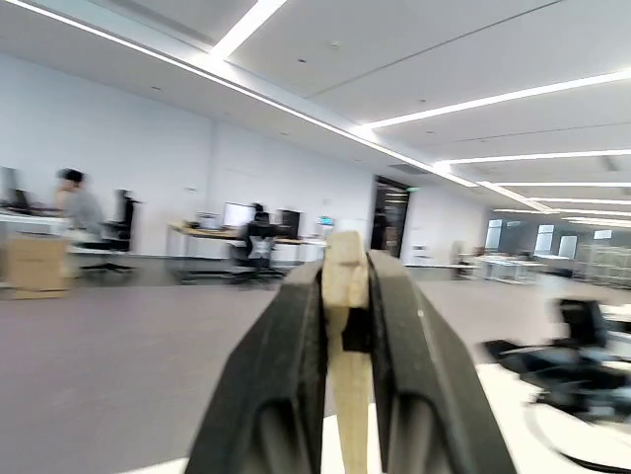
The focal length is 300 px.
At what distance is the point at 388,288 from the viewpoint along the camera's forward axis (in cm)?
7.2

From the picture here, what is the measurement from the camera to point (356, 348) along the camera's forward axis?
80 mm

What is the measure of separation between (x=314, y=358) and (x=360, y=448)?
0.059 m

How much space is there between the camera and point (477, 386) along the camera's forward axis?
0.055 metres

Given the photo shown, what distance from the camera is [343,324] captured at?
0.077 meters

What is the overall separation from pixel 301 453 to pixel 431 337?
0.113 ft

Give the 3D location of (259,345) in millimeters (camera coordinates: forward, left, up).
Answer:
(62, 15, -19)

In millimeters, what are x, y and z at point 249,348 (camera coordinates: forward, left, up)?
(63, 18, -20)

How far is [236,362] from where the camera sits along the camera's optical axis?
0.062 meters

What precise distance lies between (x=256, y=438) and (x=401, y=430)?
0.026 metres

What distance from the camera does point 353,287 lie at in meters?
0.076

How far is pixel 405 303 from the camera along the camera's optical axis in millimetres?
67

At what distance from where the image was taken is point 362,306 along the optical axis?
0.243 ft

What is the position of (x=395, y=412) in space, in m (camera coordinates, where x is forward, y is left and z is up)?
(0.055, -0.011, -0.029)

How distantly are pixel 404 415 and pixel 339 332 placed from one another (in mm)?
28

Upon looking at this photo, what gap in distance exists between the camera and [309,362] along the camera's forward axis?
6.4cm

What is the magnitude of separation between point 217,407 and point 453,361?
45 mm
